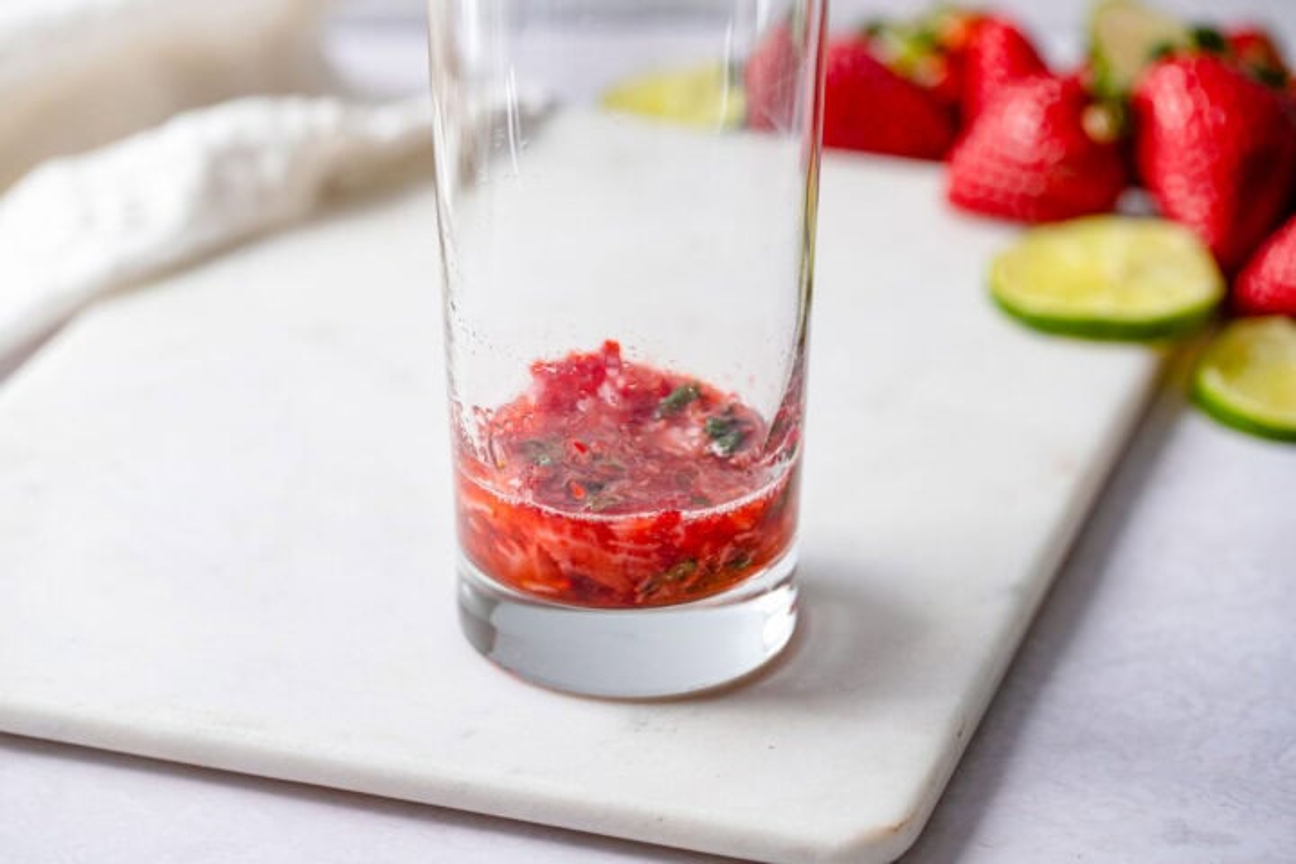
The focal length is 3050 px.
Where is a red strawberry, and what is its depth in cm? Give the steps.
Position in the image: (1037, 155)
Opposite edges: (951, 168), (1115, 144)
Size in the image = sqrt((1115 - 951)**2 + (168 - 144)**2) = 166 px
Actual size ~ 3.7 cm
Distance = focal length * actual size / size in the image = 3050 * 3.7 / 166 = 68.0 cm
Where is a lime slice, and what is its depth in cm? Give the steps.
Position in the image: (1107, 278)
Opposite edges: (990, 276), (1223, 281)
Size in the image = sqrt((1223 - 990)**2 + (281 - 276)**2) = 233 px
Actual size ~ 5.0 cm
Distance = focal length * actual size / size in the image = 3050 * 5.0 / 233 = 65.5 cm
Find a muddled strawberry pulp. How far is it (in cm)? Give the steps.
Position in the image: (627, 486)
Opposite edges: (461, 486), (796, 483)
Size in the image = sqrt((796 - 461)**2 + (486 - 483)**2) = 335 px
Actual size ~ 5.6 cm
Distance = focal length * actual size / size in the image = 3050 * 5.6 / 335 = 51.0 cm
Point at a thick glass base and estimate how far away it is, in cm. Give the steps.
Position in the image: (632, 638)
Opposite edges: (470, 638), (791, 634)
Size in the image = sqrt((791 - 470)**2 + (638 - 634)**2) = 321 px
Actual size ~ 5.4 cm
Distance = focal length * actual size / size in the image = 3050 * 5.4 / 321 = 51.3 cm
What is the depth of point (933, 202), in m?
0.702
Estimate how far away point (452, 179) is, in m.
0.505
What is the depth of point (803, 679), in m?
0.526
